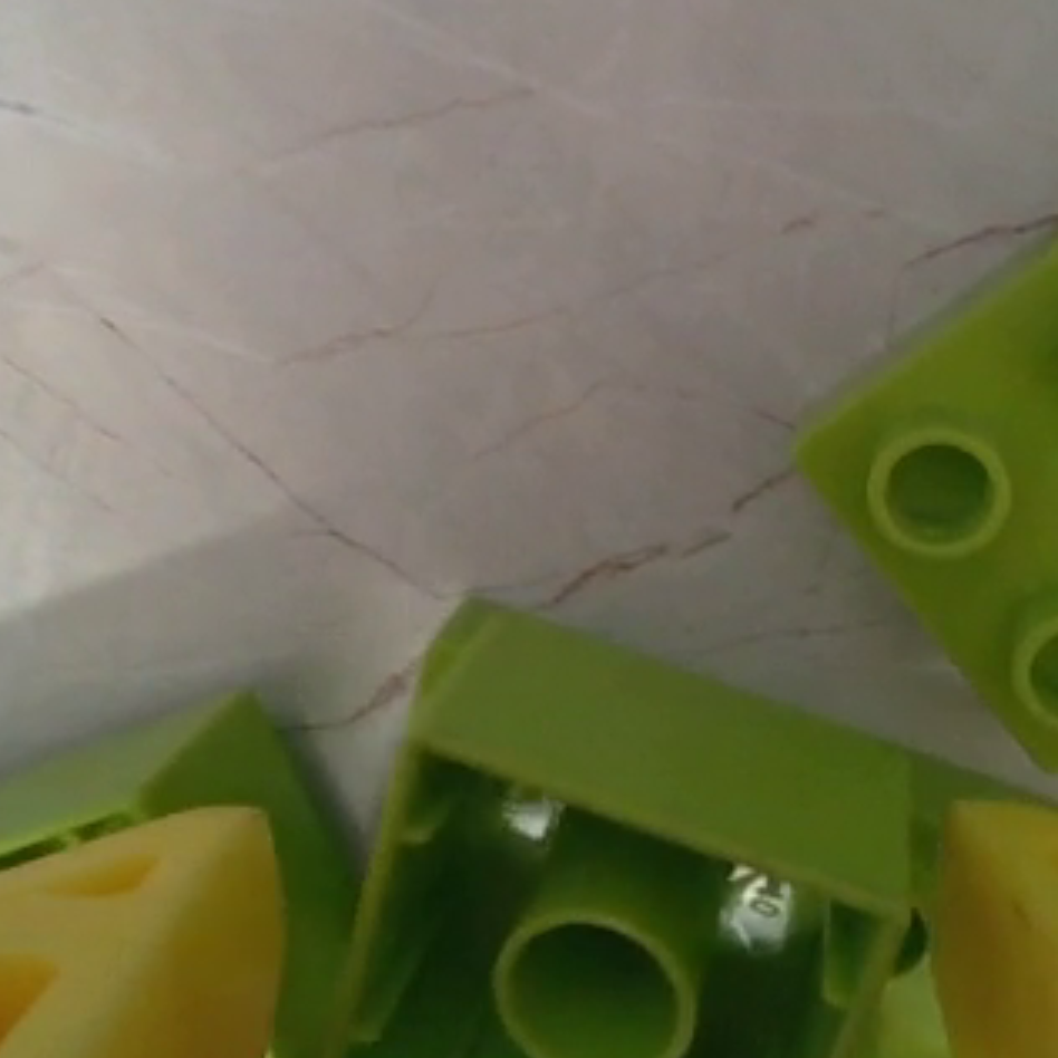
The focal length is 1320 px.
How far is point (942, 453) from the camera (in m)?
0.092
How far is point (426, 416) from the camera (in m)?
0.111
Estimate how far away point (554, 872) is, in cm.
9.2
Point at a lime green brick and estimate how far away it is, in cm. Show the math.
Position in the image: (637, 915)
Opposite edges: (376, 856), (865, 1030)
Span in pixels = sqrt((865 - 376)**2 + (1030 - 856)**2) = 519 px
True span ~ 3.4 cm
Distance = focal length * true span / span in pixels = 1320 * 3.4 / 519 = 8.6 cm
